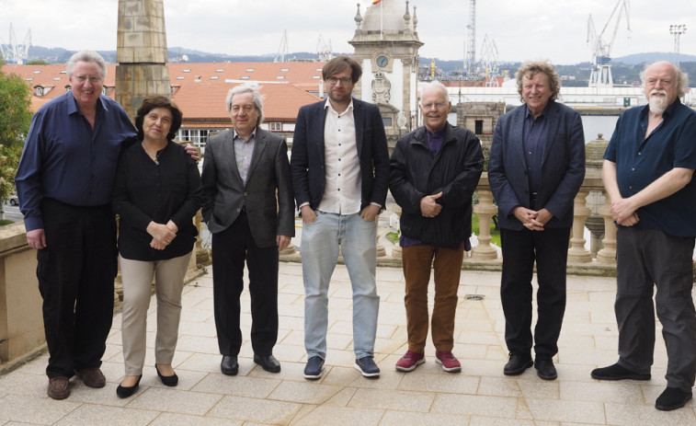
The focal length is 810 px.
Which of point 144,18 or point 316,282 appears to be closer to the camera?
point 316,282

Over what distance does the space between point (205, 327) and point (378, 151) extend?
1.91m

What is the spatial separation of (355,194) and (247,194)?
24.0 inches

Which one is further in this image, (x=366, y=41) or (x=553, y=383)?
(x=366, y=41)

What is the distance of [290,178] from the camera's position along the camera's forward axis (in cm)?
467

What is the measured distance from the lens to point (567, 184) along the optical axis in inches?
174

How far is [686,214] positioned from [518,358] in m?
1.22

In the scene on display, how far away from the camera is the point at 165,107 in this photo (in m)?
4.38

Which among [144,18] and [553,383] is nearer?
[553,383]

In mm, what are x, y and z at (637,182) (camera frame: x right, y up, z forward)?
(1520, 159, 4258)

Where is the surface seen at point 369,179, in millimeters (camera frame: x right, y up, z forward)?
(119, 187, 4578)

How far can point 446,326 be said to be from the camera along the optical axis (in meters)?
4.71

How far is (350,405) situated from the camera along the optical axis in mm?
4223

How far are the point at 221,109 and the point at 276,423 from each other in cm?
5120

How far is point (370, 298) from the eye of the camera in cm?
474

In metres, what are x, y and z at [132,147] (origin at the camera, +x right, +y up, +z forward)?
(-1.16, 0.35, 4.39)

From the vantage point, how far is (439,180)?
456cm

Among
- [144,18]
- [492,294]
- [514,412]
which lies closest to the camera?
[514,412]

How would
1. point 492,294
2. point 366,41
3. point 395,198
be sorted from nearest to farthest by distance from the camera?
point 395,198, point 492,294, point 366,41

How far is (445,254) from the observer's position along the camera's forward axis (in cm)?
466

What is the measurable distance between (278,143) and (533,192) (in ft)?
4.79

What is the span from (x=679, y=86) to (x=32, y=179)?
133 inches

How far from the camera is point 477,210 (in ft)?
23.0
